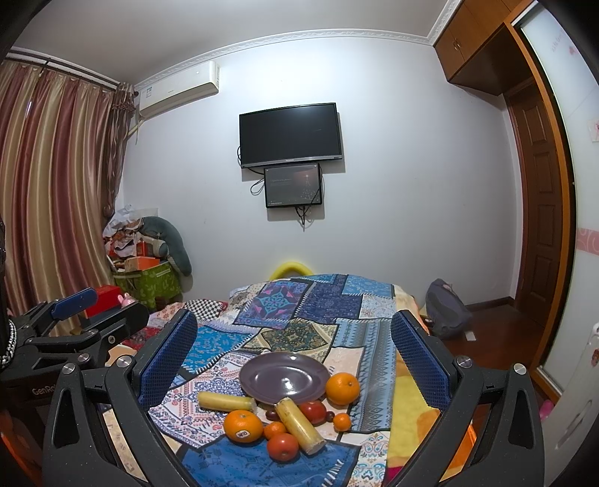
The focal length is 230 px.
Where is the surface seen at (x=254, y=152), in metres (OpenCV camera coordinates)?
(-0.275, -0.691, 1.554)

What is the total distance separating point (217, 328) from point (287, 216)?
108.3cm

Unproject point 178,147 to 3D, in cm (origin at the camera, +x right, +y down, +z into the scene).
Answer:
(-99.8, -88.8, 170.8)

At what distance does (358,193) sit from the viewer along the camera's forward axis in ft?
5.150

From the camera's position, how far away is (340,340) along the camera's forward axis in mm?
604

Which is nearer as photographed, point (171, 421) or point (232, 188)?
point (171, 421)

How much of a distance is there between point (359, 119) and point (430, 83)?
0.805 meters

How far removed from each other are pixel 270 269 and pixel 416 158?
140.2 centimetres

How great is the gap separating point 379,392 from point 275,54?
2238 millimetres

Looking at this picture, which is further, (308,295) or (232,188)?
(232,188)

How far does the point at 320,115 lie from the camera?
1447 millimetres

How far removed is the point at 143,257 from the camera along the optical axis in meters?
1.451

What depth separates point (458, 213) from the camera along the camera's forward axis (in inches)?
57.95

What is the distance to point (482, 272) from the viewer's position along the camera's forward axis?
151.1cm

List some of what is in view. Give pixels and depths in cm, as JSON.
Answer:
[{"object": "empty purple plate", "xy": [285, 377], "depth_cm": 45.4}, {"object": "dark bag", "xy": [446, 307], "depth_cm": 135.4}]

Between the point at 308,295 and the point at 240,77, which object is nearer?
the point at 308,295

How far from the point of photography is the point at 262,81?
1516 mm

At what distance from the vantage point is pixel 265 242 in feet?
5.667
